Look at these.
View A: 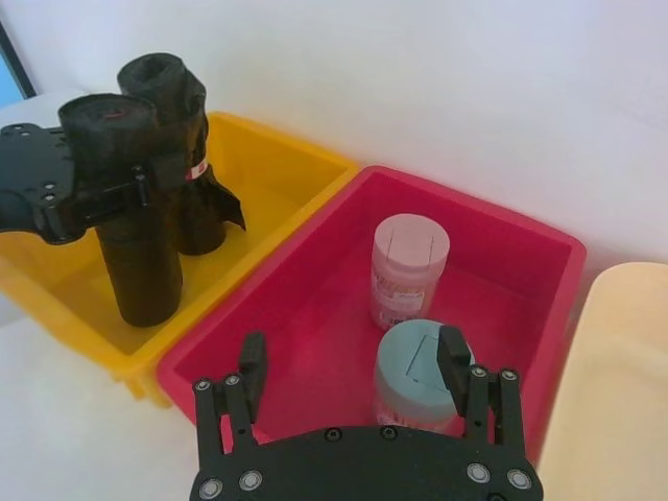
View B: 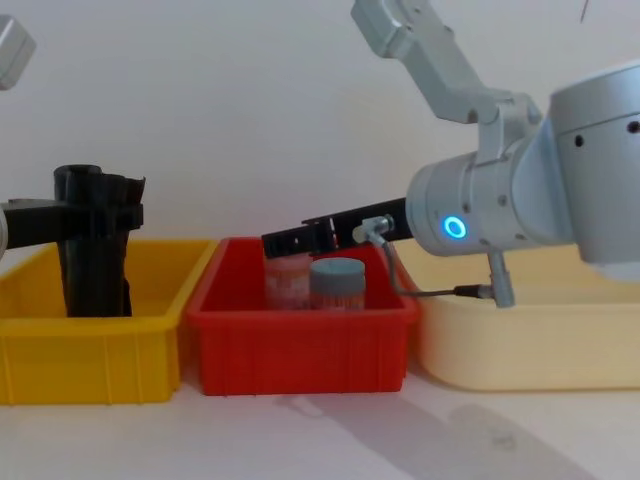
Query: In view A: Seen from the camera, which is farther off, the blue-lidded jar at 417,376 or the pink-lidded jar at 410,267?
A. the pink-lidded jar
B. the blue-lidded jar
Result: A
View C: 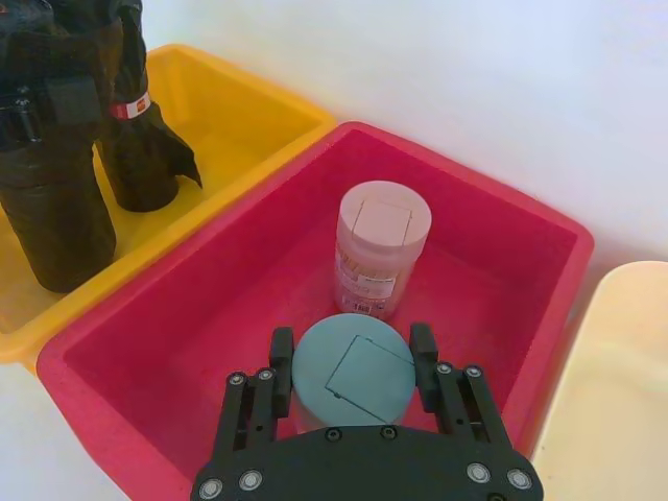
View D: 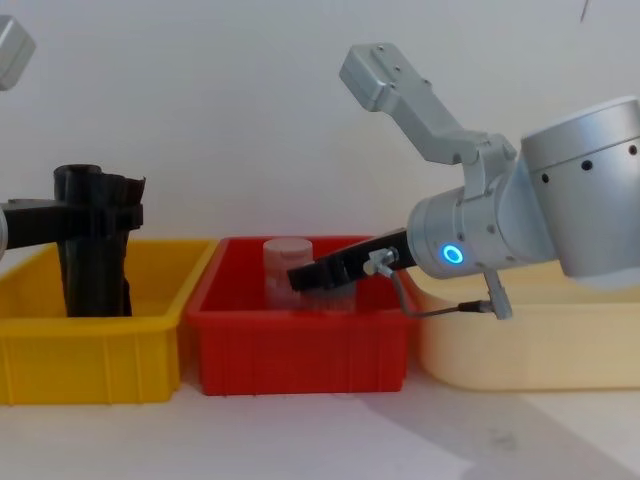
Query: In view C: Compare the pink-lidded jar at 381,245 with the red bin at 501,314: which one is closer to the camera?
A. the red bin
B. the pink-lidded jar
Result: B
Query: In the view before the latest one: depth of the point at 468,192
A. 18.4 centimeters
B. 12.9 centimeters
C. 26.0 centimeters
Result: C
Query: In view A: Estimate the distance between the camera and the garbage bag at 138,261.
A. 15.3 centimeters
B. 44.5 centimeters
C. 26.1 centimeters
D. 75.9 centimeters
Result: C
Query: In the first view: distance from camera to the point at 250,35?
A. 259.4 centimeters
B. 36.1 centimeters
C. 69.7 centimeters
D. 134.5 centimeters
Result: B
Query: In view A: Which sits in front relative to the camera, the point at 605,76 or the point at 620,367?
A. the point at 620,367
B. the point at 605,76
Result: B
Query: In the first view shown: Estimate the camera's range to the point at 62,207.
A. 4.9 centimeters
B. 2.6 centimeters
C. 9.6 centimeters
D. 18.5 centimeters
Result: D
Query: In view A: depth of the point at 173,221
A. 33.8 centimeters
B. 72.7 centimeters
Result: A
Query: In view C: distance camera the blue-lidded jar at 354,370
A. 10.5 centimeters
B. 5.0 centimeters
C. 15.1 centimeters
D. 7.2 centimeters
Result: C
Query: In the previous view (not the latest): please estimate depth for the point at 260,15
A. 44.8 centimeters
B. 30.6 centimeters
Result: B
